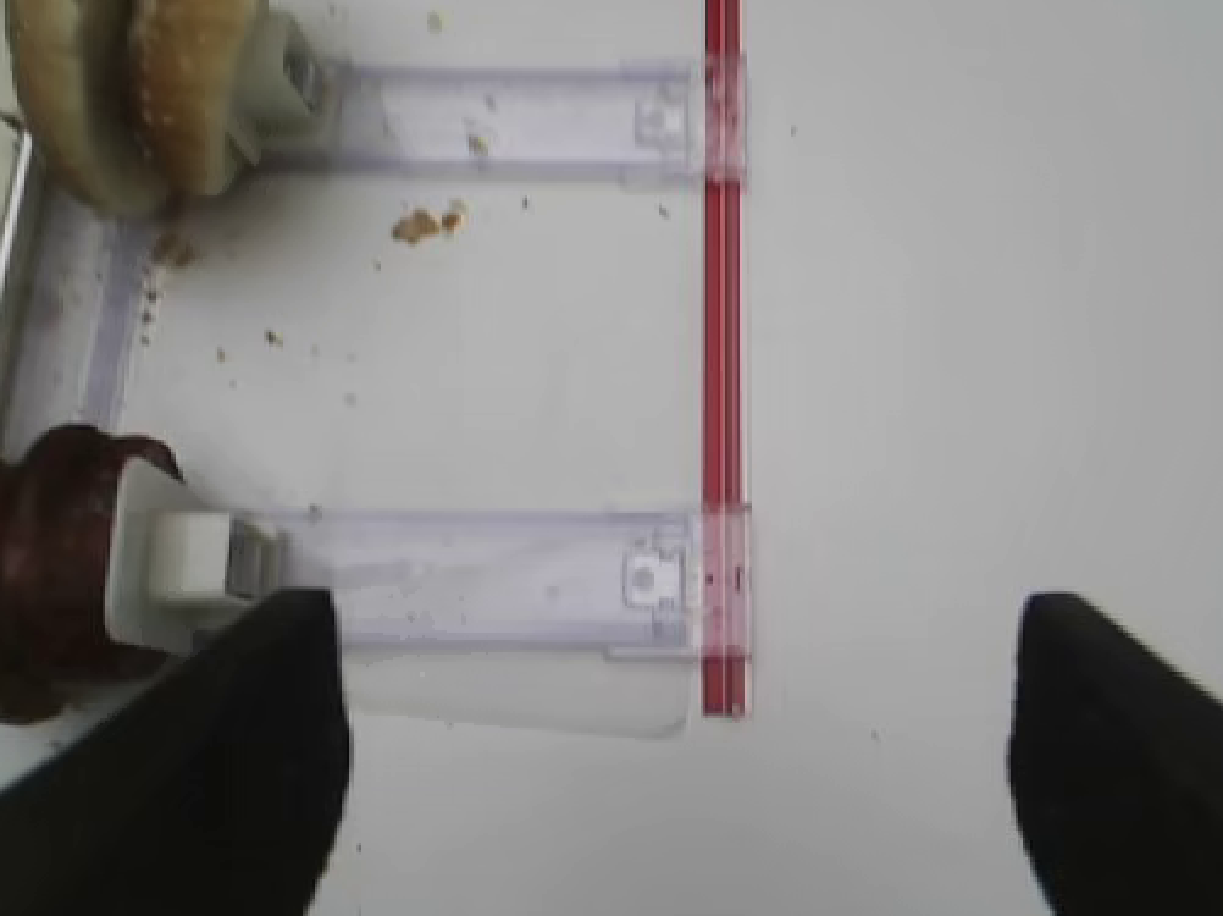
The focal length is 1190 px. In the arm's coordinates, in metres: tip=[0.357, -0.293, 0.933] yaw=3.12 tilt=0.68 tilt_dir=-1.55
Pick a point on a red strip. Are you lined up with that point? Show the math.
Red strip: at (726, 665)
Going straight down, the gripper lands at: (696, 705)
Offset right in the picture ≈ 0.007 m
Offset up in the picture ≈ 0.009 m
Picture right, in the arm's axes = (cos(yaw), sin(yaw)) = (cos(3.12), sin(3.12)) = (-1.000, 0.022)
Picture up, in the arm's axes = (-sin(yaw), cos(yaw)) = (-0.022, -1.000)
Move = offset right · picture right + offset up · picture up = 0.007 · (-1.000, 0.022) + 0.009 · (-0.022, -1.000) = (-0.007, -0.009) m
New position = tip + move = (0.357, -0.293) + (-0.007, -0.009) = (0.350, -0.302) m
Length of the move = √((-0.007)² + (-0.009)²) = 0.011 m
Lined up (within 0.02 m)? 0.011 < 0.02, so yes
